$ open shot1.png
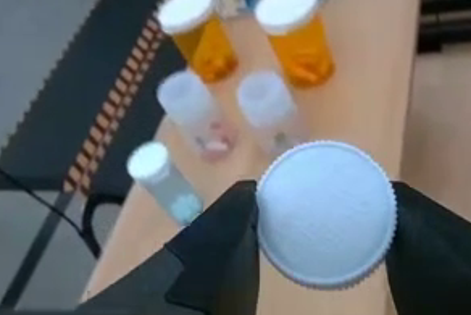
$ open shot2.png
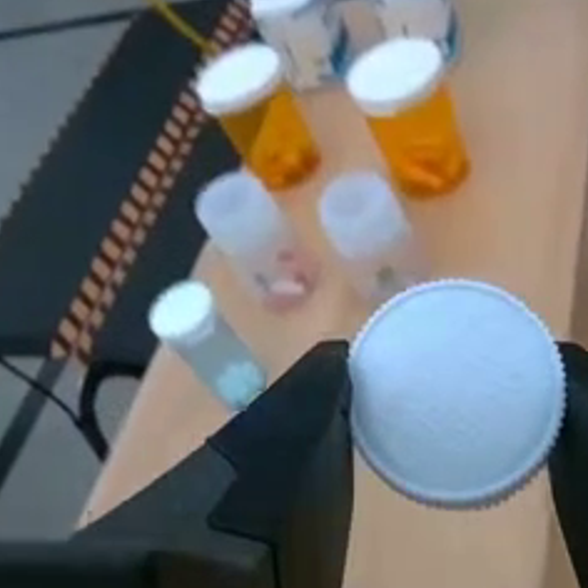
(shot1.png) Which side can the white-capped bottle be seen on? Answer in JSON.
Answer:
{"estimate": "right"}
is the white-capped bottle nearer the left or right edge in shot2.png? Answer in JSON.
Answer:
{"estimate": "right"}
